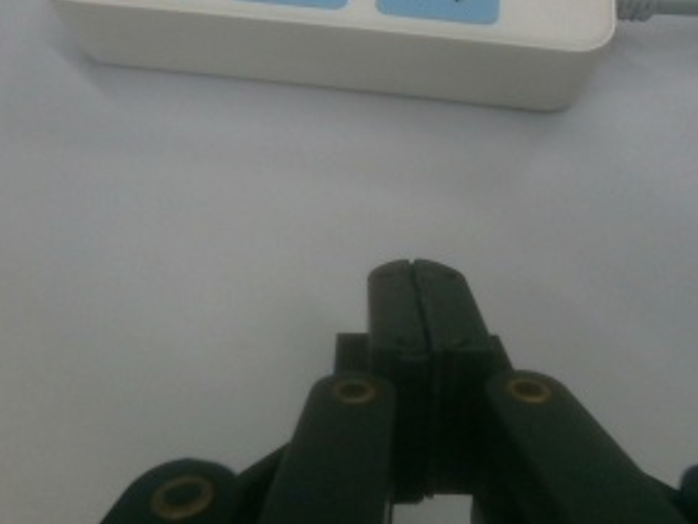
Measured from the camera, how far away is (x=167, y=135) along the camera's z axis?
17.4cm

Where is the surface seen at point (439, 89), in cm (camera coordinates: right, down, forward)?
(2.9, -5.5, 16.9)

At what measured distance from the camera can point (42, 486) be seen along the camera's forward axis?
14.0cm

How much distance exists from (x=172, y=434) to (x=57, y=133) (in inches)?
4.12

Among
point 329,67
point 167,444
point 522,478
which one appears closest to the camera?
point 522,478

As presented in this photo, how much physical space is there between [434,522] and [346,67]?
0.435 feet

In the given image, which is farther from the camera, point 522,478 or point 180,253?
point 180,253

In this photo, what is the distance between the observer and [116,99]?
17.9cm

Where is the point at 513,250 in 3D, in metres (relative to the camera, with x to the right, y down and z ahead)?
(0.049, -0.003, 0.159)

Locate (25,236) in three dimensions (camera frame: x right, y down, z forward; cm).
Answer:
(-9.8, -0.8, 16.3)

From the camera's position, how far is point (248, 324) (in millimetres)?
153

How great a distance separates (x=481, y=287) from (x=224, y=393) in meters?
0.08

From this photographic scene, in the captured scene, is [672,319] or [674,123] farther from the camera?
[674,123]

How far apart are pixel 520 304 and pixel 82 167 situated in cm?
14.2

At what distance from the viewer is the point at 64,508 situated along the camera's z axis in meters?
0.14

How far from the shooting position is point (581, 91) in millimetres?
177

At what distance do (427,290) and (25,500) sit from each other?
121mm

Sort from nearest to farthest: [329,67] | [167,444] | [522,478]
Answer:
1. [522,478]
2. [167,444]
3. [329,67]

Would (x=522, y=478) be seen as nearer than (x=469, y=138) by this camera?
Yes

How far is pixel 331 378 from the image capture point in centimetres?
7.6

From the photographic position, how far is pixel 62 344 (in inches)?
5.99

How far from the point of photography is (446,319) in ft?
0.29

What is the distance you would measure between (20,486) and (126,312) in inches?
2.03
